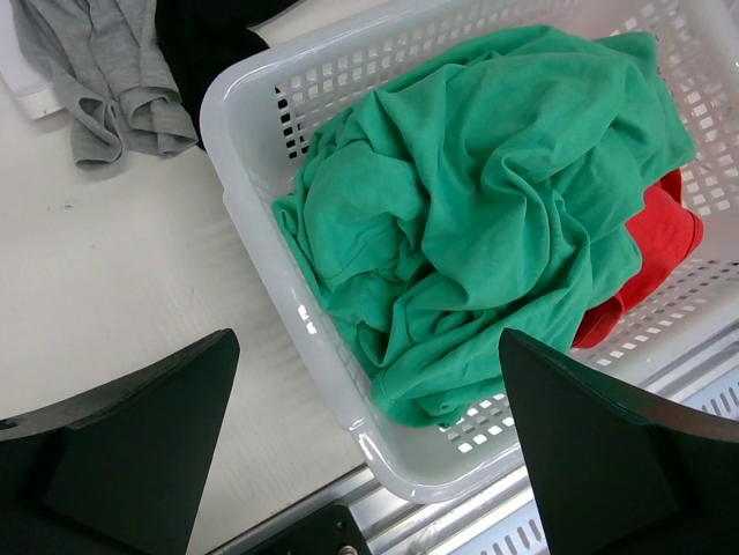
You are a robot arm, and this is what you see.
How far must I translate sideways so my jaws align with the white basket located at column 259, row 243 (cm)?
5.8 cm left, approximately.
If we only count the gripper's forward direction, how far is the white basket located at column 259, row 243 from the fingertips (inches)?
3.4 in along the approach axis.
